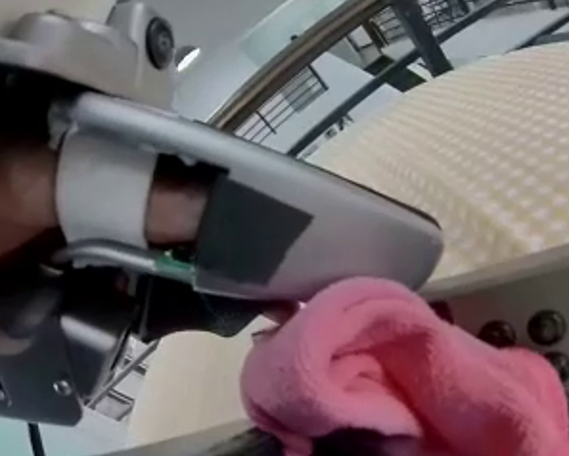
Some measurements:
### What depth would a depth sensor at the camera report for the spot at pixel <372, 278> (centimeters)?
The camera is 7.1 centimetres from the spot at pixel <372, 278>.

### How far does the spot at pixel <441, 123> lie from the point of view of this shot (centimeters)?
The depth is 36.6 centimetres.

### Estimate the camera's range to the spot at pixel <395, 313>. I need it in centimeters.
Around 6.9 centimetres.

### From the viewpoint of this shot, is the spot at pixel <412, 35> under 50 centimetres away? Reply YES or NO.
NO

### From the viewpoint of this shot, is the spot at pixel <188, 426> under 10 centimetres away? Reply YES or NO.
NO

### Does the spot at pixel <372, 182> appear deeper in the image than the spot at pixel <115, 351>? Reply YES or NO.
YES

